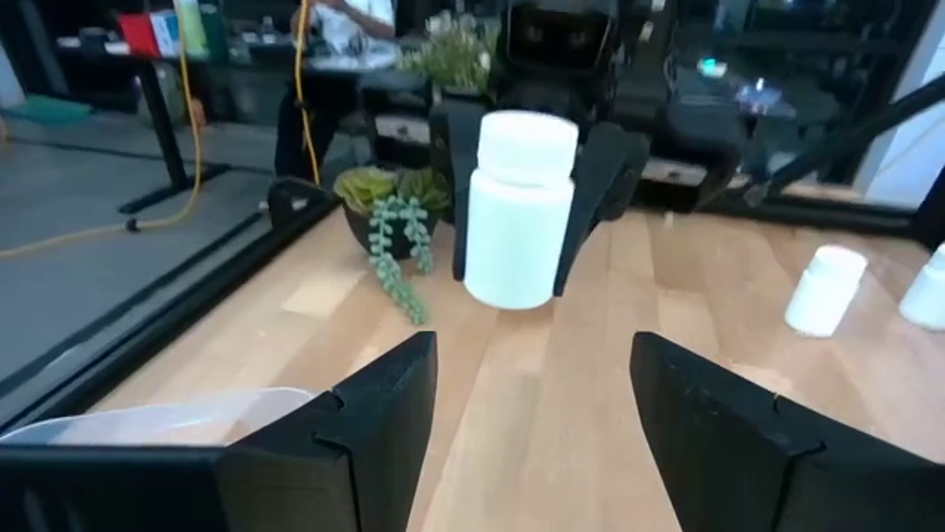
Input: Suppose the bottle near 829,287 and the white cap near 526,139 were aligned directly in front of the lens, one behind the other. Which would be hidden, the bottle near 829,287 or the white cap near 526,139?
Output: the bottle
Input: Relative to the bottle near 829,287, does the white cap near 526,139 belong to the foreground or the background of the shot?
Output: the foreground
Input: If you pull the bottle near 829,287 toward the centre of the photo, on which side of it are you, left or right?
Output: left
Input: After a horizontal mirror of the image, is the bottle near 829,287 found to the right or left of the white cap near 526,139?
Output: left
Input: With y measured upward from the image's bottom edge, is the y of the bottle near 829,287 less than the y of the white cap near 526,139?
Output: yes
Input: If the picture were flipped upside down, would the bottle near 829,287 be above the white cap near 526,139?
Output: yes
